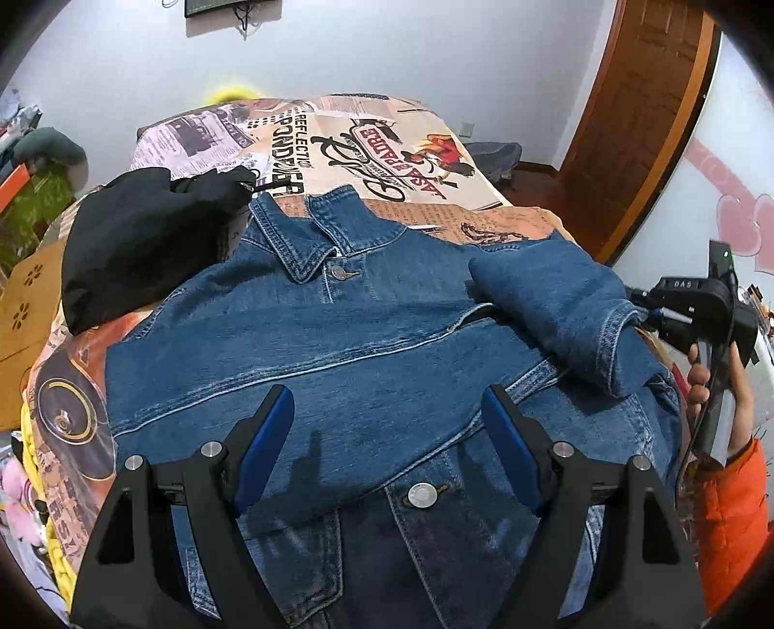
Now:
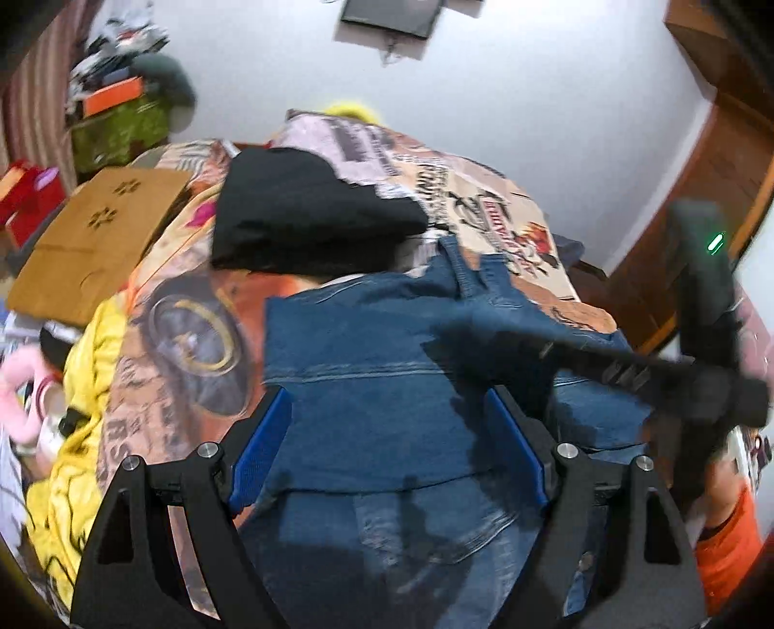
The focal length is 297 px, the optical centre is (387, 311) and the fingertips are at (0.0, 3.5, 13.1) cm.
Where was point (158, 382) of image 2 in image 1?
[56, 463]
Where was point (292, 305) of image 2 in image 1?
[122, 348]
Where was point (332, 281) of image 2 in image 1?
[164, 301]
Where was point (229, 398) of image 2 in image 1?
[98, 462]
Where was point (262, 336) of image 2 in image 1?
[104, 392]
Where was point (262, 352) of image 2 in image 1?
[106, 410]
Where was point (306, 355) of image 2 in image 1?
[132, 401]
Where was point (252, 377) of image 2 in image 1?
[110, 435]
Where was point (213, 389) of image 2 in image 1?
[87, 456]
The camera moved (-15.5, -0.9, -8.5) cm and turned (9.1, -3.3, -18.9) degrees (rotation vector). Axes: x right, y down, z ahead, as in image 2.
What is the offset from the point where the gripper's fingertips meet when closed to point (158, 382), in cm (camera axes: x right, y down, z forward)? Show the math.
In image 1: (56, 463)
Lens distortion: too large to triangulate
Estimated depth ~ 20.4 cm
Right of the camera ~ -20.8 cm
Down from the camera ~ 6.4 cm
From the fingertips = (right, down, depth) - fingertips = (-20.8, 6.4, 20.4) - (0.0, 3.5, 13.1) = (-20.8, 2.9, 7.3) cm
Would the fingertips close on that exact spot? no
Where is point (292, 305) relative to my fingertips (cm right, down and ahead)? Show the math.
In image 1: (122, 348)
Lens distortion: too large to triangulate
Estimated depth ~ 30.8 cm
Right of the camera ~ -10.2 cm
Down from the camera ~ -0.7 cm
From the fingertips = (right, down, depth) - fingertips = (-10.2, -0.7, 30.8) - (0.0, 3.5, 13.1) = (-10.2, -4.2, 17.7) cm
Would the fingertips close on that exact spot? no
